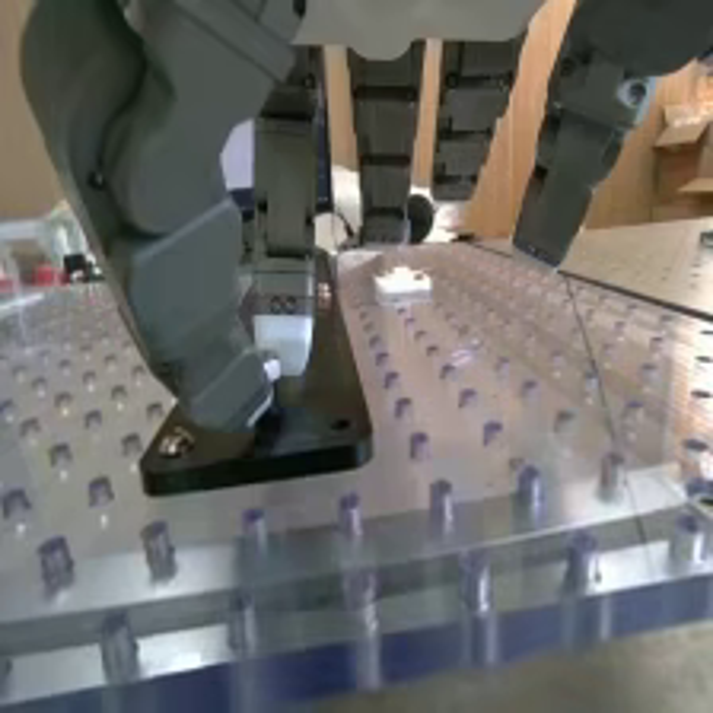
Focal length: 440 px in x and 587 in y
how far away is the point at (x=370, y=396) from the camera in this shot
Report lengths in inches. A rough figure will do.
Maybe 7 inches.
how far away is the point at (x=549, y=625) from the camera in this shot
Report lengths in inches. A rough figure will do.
Maybe 3 inches.
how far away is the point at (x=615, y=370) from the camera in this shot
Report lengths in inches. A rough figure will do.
Maybe 7 inches.
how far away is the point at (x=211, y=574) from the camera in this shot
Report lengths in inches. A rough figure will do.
Maybe 4 inches.
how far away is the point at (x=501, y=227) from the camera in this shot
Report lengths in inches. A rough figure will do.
Maybe 110 inches.
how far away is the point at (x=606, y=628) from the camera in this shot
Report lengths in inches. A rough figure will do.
Maybe 3 inches.
